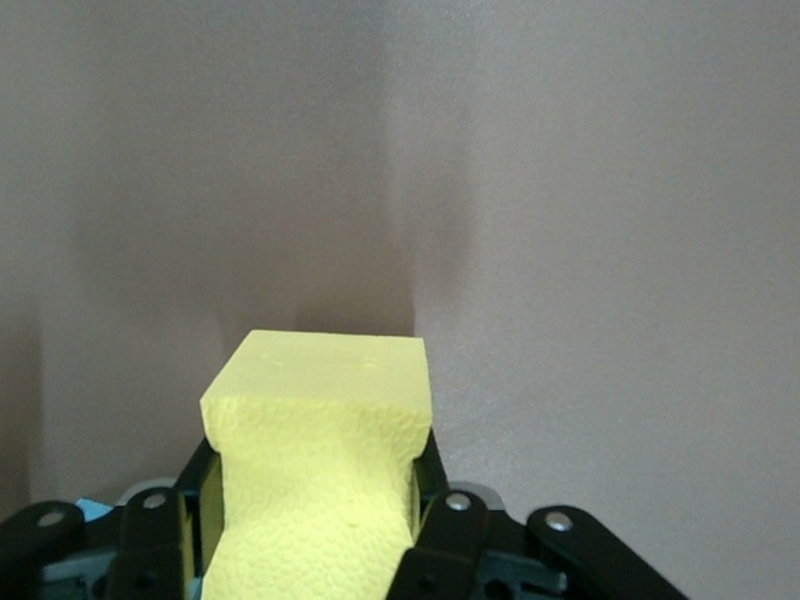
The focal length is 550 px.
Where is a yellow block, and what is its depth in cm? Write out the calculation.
Location: (317, 418)
Edge pixels: (222, 465), (411, 465)
Apparent size = 411 - 222 = 189 px
Actual size ≈ 4.7 cm
Distance from the camera = focal length × actual size / apparent size = 550 × 4.7 / 189 = 13.7 cm
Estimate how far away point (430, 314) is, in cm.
20.3
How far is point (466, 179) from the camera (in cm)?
19.5
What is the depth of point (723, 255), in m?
0.195
